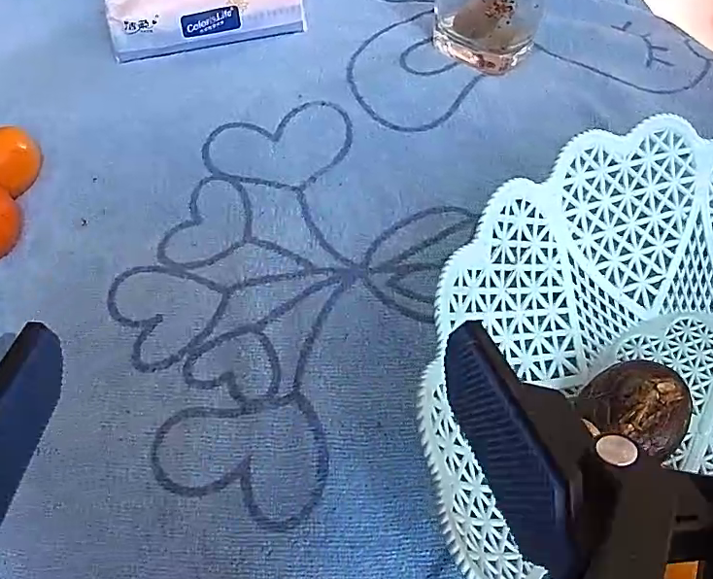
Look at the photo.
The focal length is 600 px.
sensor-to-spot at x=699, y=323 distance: 217mm.
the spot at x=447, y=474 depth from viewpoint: 149mm.
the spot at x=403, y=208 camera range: 266mm.
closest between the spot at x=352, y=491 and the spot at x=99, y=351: The spot at x=352, y=491.
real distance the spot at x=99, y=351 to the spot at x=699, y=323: 240mm.
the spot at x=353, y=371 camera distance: 216mm.
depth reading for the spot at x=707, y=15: 2180mm.
